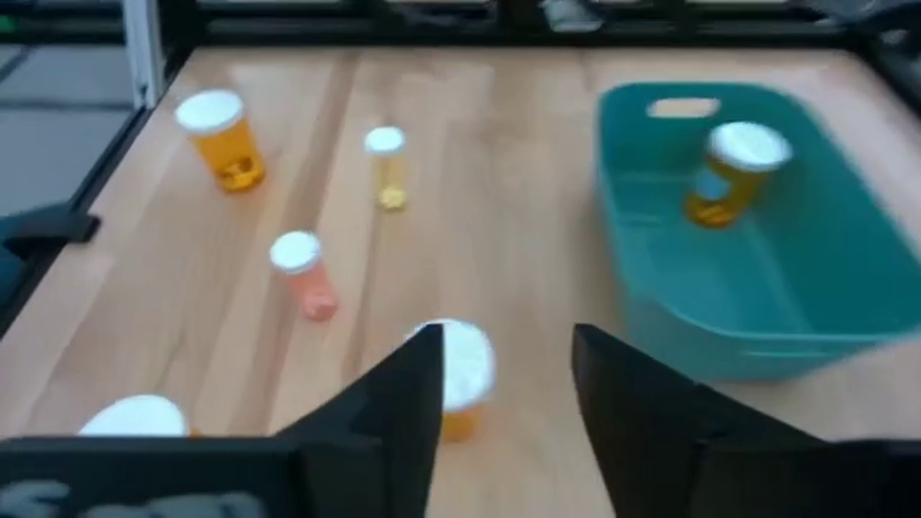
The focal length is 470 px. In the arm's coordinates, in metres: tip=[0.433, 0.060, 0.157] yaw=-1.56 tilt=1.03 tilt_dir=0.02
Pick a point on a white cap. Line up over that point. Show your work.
White cap: pixel (209, 112)
Where the gripper would land: (489, 496)
Error right in the image ≈ -0.194 m
Error up in the image ≈ 0.235 m
Image right, in the arm's axes = (cos(yaw), sin(yaw)) = (cos(-1.56), sin(-1.56)) = (0.011, -1.000)
Image up, in the arm's axes = (-sin(yaw), cos(yaw)) = (1.000, 0.011)
Move = error right · image right + error up · image up = -0.194 · (0.011, -1.000) + 0.235 · (1.000, 0.011) = (0.233, 0.197) m
New position = tip + move = (0.433, 0.060) + (0.233, 0.197) = (0.666, 0.257) m
Length of the move = √(0.233² + 0.197²) = 0.305 m
Already lined up (within 0.02 m)? 0.305 ≥ 0.02, so no
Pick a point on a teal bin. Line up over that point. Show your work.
Teal bin: pixel (766, 295)
Where the gripper would land: (489, 496)
Error right in the image ≈ 0.190 m
Error up in the image ≈ 0.123 m
Image right, in the arm's axes = (cos(yaw), sin(yaw)) = (cos(-1.56), sin(-1.56)) = (0.011, -1.000)
Image up, in the arm's axes = (-sin(yaw), cos(yaw)) = (1.000, 0.011)
Move = error right · image right + error up · image up = 0.190 · (0.011, -1.000) + 0.123 · (1.000, 0.011) = (0.125, -0.189) m
New position = tip + move = (0.433, 0.060) + (0.125, -0.189) = (0.558, -0.129) m
Length of the move = √(0.125² + (-0.189)²) = 0.227 m
Already lined up (within 0.02 m)? 0.227 ≥ 0.02, so no
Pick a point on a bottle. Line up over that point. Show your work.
Bottle: pixel (750, 151)
Where the gripper would land: (489, 496)
Error right in the image ≈ 0.174 m
Error up in the image ≈ 0.190 m
Image right, in the arm's axes = (cos(yaw), sin(yaw)) = (cos(-1.56), sin(-1.56)) = (0.011, -1.000)
Image up, in the arm's axes = (-sin(yaw), cos(yaw)) = (1.000, 0.011)
Move = error right · image right + error up · image up = 0.174 · (0.011, -1.000) + 0.190 · (1.000, 0.011) = (0.192, -0.172) m
New position = tip + move = (0.433, 0.060) + (0.192, -0.172) = (0.625, -0.112) m
Length of the move = √(0.192² + (-0.172)²) = 0.258 m
Already lined up (within 0.02 m)? 0.258 ≥ 0.02, so no
